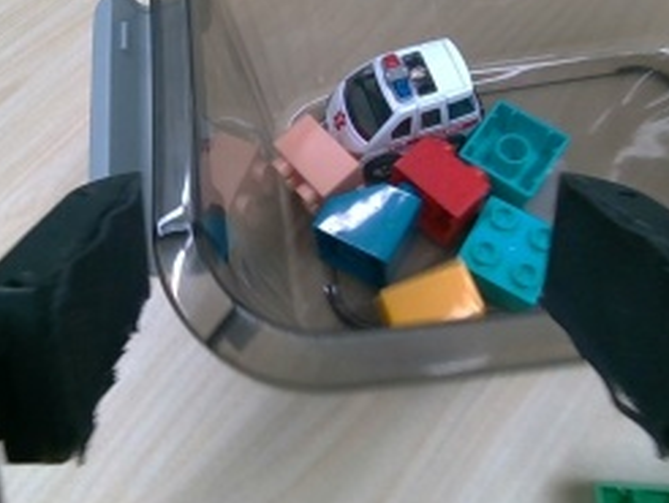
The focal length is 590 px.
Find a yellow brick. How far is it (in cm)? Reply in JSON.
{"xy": [436, 297], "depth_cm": 20.3}
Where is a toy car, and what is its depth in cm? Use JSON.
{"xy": [401, 101], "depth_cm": 23.0}
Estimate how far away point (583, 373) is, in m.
0.221
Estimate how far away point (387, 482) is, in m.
0.213
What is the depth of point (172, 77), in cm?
14.4
